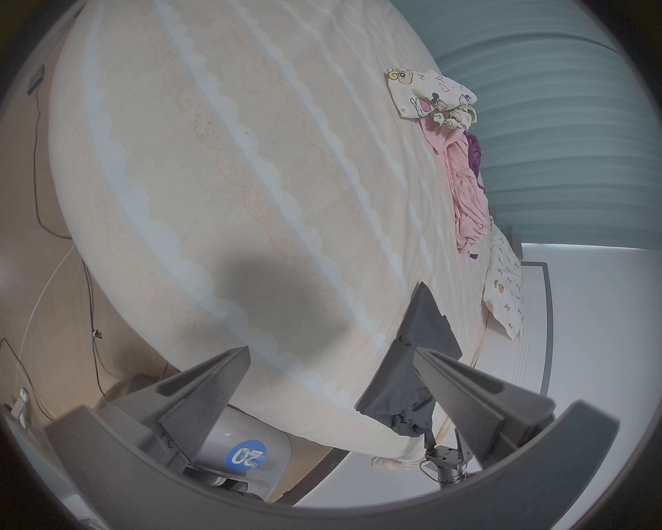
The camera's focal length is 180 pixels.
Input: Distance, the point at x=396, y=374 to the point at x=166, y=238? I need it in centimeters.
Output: ~25.6 cm
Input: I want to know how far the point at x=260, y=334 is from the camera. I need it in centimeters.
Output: ~11.0 cm
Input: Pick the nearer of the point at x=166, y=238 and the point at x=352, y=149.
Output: the point at x=166, y=238
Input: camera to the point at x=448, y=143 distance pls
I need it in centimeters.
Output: ~30.3 cm
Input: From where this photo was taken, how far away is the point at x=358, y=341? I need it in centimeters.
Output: ~17.2 cm
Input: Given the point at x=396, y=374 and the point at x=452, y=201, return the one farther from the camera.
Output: the point at x=452, y=201
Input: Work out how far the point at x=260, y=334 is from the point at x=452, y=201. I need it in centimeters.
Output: ~46.6 cm
